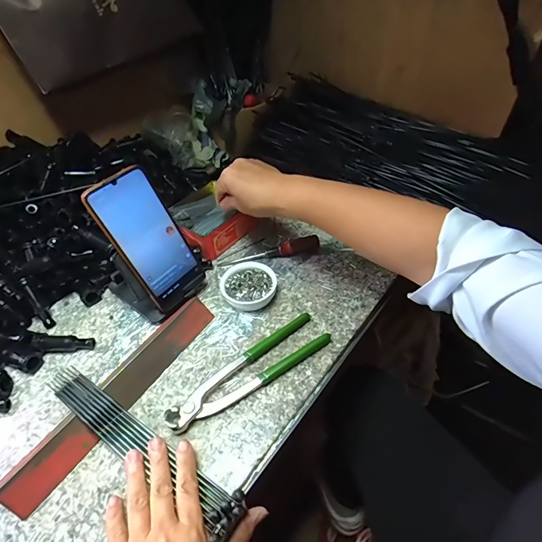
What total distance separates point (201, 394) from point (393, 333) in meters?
0.597

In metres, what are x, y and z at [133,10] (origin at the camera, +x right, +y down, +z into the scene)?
(-0.244, -0.462, 0.624)

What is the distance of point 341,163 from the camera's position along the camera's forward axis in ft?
2.084

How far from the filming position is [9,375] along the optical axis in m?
0.408

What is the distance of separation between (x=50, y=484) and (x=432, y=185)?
0.636 meters

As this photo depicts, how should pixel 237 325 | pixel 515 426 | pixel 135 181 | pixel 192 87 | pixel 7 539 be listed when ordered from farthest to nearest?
pixel 515 426
pixel 192 87
pixel 237 325
pixel 135 181
pixel 7 539

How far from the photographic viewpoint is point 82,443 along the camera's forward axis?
34.6cm

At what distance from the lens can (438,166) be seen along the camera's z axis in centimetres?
58.6

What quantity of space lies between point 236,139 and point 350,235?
46.8cm

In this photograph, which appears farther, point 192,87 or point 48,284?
point 192,87

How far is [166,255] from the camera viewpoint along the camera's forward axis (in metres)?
0.438

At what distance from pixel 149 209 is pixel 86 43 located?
31.4cm

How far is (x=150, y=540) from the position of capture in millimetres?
262

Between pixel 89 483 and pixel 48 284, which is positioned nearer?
pixel 89 483

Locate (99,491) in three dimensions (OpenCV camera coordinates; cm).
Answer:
(-16.0, 20.5, 32.3)

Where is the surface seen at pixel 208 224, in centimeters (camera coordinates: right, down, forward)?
(-9.7, -7.1, 53.8)

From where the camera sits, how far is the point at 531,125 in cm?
63.7

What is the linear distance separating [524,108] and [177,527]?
786 mm

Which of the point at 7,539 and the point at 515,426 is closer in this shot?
the point at 7,539

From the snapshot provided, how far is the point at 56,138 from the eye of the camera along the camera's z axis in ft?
2.061

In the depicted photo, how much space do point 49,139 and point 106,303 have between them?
13.70 inches

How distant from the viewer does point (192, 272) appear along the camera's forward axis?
1.527 ft

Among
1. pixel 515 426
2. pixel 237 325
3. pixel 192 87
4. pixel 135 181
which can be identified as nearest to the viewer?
pixel 135 181
